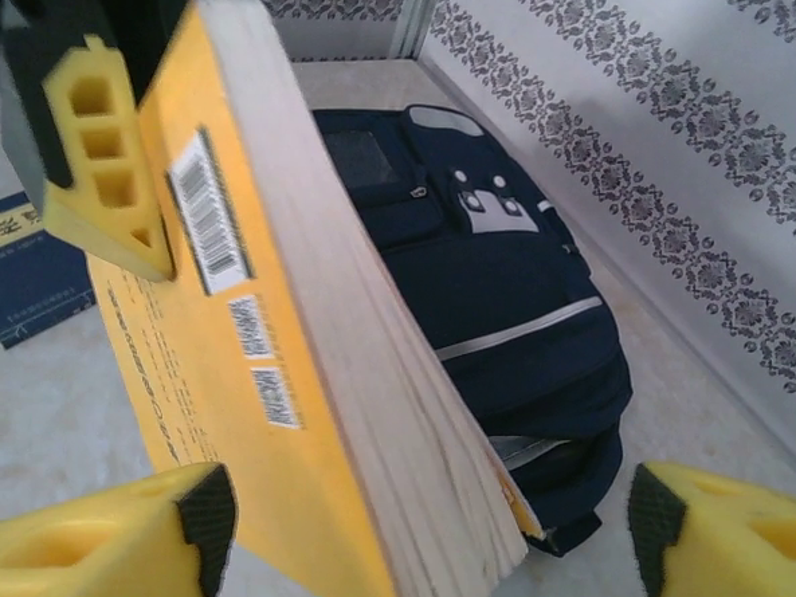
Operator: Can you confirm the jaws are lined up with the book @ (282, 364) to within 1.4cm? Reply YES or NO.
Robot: NO.
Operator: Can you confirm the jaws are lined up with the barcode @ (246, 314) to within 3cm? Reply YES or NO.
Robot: NO.
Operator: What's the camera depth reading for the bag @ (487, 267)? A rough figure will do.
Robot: It's roughly 47cm from the lens.
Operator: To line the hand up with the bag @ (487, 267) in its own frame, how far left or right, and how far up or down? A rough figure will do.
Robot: It's 5cm right and 12cm down.
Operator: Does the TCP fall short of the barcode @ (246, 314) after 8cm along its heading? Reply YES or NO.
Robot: NO.
